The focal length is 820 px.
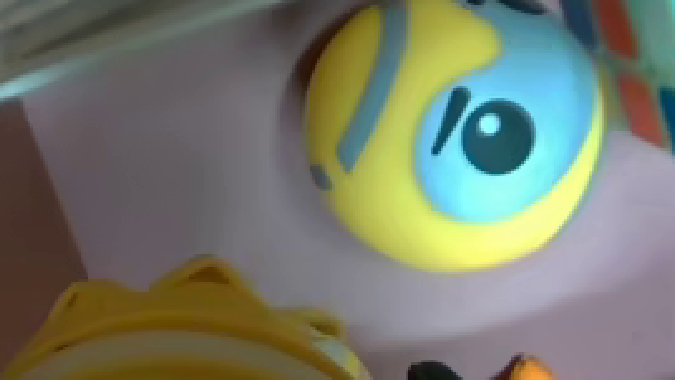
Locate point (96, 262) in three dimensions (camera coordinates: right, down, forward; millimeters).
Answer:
(-62, 19, 206)

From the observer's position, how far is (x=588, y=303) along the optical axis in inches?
8.68

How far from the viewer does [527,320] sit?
0.723 feet

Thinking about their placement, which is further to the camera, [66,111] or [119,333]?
[66,111]

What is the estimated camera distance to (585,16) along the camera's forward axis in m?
0.185

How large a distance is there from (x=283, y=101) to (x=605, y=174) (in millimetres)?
80

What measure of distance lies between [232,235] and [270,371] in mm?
126

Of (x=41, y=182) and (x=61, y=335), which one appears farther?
(x=41, y=182)

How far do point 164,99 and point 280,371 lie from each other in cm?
12.5

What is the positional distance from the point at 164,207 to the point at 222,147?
21 millimetres

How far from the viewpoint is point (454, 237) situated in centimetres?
15.4

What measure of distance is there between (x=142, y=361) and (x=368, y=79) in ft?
0.272

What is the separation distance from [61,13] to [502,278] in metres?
0.127

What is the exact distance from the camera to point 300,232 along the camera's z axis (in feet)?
0.684

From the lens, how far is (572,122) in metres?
0.150

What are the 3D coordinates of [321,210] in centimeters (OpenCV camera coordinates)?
(-0.5, 0.5, 20.8)

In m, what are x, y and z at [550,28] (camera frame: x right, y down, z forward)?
(0.037, -0.029, 0.152)

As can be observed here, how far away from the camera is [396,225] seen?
0.506 feet

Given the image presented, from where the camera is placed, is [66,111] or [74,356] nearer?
[74,356]

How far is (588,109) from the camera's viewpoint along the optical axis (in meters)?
0.153

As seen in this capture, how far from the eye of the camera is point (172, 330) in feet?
0.270
